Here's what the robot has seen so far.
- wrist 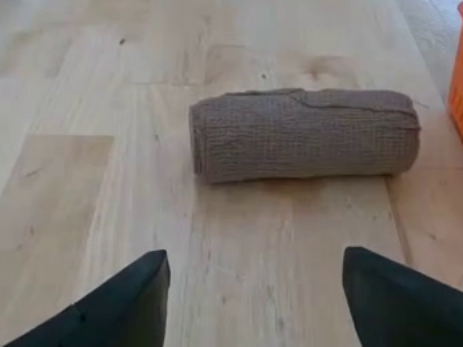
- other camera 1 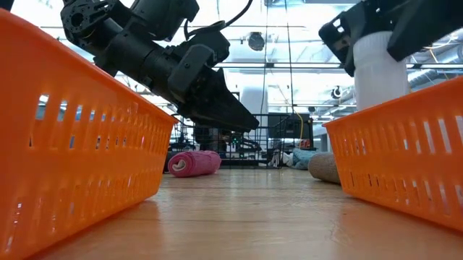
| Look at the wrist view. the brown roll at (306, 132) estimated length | 0.106 m. |
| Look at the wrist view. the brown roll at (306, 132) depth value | 0.194 m. |
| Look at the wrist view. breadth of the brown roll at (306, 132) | 0.041 m. |
